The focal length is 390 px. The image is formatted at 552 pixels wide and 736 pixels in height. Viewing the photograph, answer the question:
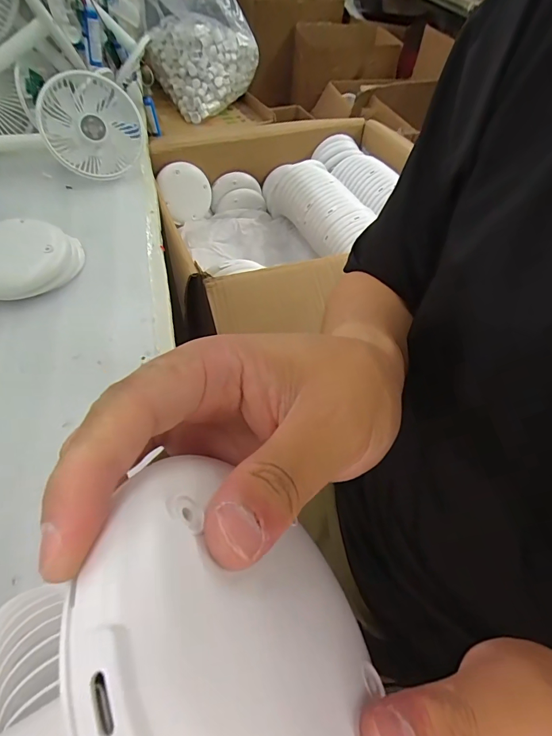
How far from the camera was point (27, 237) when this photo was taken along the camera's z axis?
0.408 metres

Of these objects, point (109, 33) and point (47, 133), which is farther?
point (109, 33)

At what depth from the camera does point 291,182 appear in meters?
0.706

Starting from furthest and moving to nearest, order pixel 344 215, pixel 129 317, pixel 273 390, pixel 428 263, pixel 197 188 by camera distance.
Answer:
pixel 197 188 → pixel 344 215 → pixel 129 317 → pixel 428 263 → pixel 273 390

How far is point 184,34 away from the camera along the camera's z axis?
901 millimetres

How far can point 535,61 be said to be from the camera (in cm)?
17.5

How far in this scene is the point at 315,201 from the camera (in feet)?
2.205

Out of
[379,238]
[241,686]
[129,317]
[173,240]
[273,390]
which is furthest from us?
[173,240]

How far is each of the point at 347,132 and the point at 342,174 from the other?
0.130m

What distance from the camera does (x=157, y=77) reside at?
0.983 meters

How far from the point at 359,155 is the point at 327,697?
835 mm

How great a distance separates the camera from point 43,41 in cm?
58.0

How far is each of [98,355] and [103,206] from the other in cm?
26.2

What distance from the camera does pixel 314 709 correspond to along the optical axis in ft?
0.301

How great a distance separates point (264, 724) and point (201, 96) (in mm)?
1122

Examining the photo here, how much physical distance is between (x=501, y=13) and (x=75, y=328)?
385 millimetres

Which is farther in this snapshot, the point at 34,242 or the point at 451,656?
the point at 34,242

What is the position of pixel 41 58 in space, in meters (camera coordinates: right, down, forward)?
(-0.372, -0.490, 0.615)

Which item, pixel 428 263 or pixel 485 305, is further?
pixel 428 263

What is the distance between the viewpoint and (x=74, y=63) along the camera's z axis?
0.601 meters

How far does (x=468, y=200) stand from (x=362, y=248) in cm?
14.7

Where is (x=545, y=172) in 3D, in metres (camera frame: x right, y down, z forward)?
(0.120, -0.087, 0.173)

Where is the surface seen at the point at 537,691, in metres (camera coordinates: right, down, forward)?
(0.076, 0.094, 0.112)
